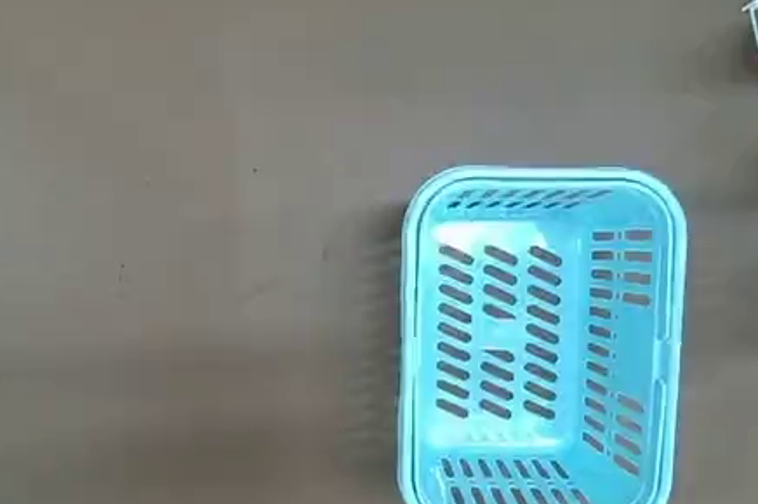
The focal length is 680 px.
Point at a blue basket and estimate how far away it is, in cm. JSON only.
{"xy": [545, 275], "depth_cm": 62.8}
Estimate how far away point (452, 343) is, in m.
0.637
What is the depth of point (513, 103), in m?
0.613
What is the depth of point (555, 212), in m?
0.605
